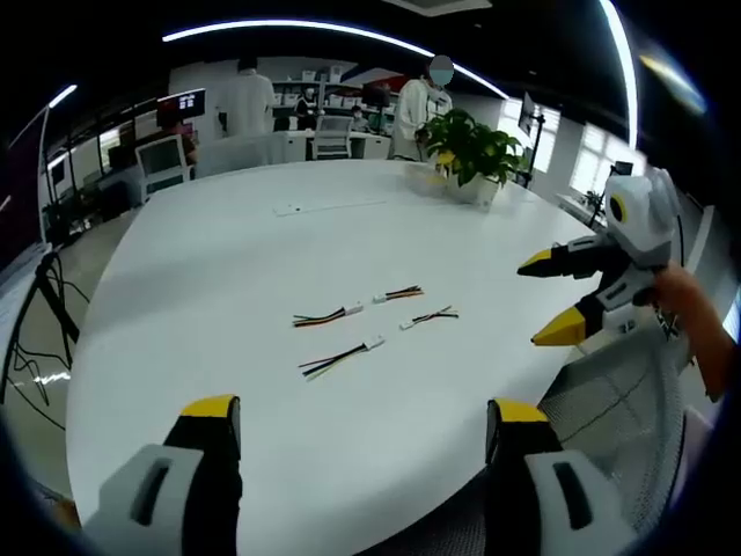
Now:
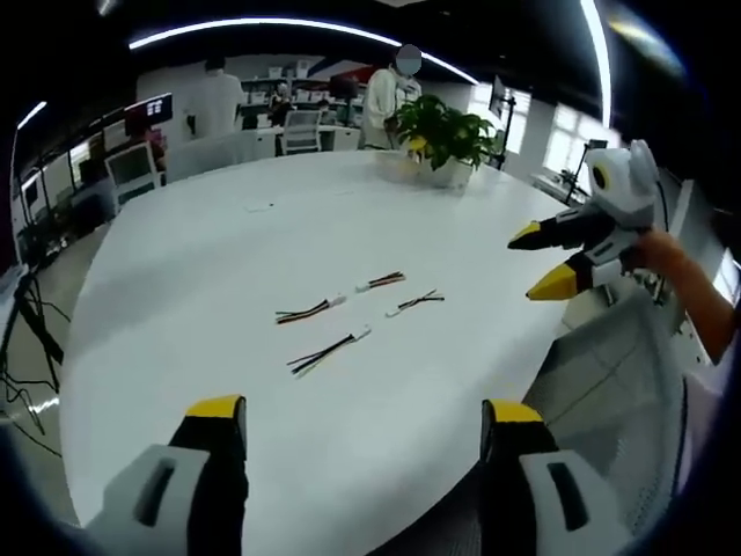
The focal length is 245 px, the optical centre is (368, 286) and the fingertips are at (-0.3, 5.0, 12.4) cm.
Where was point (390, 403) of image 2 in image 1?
[395, 414]
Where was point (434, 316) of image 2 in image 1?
[448, 333]
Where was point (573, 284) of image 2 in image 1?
[581, 330]
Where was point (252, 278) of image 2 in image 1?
[273, 281]
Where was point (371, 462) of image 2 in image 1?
[371, 469]
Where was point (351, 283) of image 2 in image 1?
[369, 293]
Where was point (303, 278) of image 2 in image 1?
[323, 285]
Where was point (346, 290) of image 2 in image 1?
[363, 300]
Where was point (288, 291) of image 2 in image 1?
[307, 296]
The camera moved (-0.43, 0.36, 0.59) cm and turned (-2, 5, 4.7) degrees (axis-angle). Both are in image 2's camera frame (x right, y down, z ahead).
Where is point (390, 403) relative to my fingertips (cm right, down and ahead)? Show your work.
Same point in image 1: (395, 414)
Lens distortion: small
Without the rotation = (395, 414) rotated by (2, -5, -4.7) degrees = (383, 401)
Parallax in x = 383 - 390 = -7 px, too small to triangulate
Depth by eye ≈ 21.0 cm
Right of the camera ≈ 2.1 cm
Down from the camera ≈ 10.9 cm
Offset = (right, down, depth) - fingertips = (2.1, 10.9, 21.0) - (-0.3, 5.0, 12.4) = (2.4, 5.9, 8.6) cm
Would the fingertips close on that exact spot? no
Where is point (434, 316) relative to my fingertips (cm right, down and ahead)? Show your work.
Same point in image 1: (448, 333)
Lens distortion: small
Without the rotation = (448, 333) rotated by (2, -5, -4.7) degrees = (428, 318)
Parallax in x = 428 - 434 = -6 px, too small to triangulate
Depth by eye ≈ 30.4 cm
Right of the camera ≈ 8.5 cm
Down from the camera ≈ 3.8 cm
Offset = (right, down, depth) - fingertips = (8.5, 3.8, 30.4) - (-0.3, 5.0, 12.4) = (8.8, -1.2, 18.0) cm
Would the fingertips close on that exact spot? no
